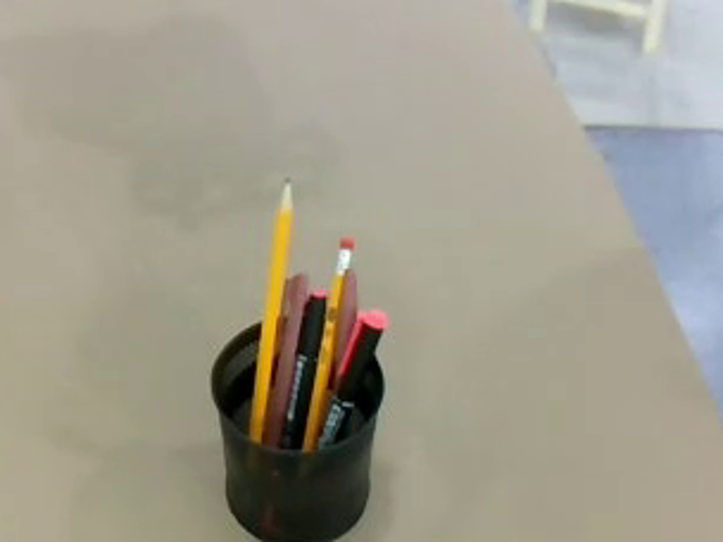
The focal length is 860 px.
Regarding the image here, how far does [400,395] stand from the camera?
0.525 m

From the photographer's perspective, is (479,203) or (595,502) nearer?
(595,502)

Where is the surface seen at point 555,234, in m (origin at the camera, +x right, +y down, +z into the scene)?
(0.146, -0.029, 0.640)

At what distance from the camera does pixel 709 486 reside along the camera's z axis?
49.2 centimetres

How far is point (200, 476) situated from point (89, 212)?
25.0cm

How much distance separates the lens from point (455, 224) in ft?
2.093

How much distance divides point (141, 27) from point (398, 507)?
0.569m

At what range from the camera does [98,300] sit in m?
0.568

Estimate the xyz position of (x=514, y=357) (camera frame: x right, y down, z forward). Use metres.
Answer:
(0.100, 0.054, 0.553)

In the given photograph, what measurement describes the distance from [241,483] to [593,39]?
2.688 meters

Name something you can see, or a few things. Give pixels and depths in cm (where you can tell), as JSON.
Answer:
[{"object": "tall orange-yellow pencil", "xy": [274, 314]}, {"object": "pens", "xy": [310, 348], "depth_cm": 42.8}]

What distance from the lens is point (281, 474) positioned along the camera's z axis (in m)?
0.399

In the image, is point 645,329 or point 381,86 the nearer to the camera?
point 645,329

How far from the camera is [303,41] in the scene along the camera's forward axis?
0.811 m

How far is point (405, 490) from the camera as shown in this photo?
478mm

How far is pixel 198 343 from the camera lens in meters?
0.546

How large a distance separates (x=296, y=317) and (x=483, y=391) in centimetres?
16.4

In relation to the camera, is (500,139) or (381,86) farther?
(381,86)
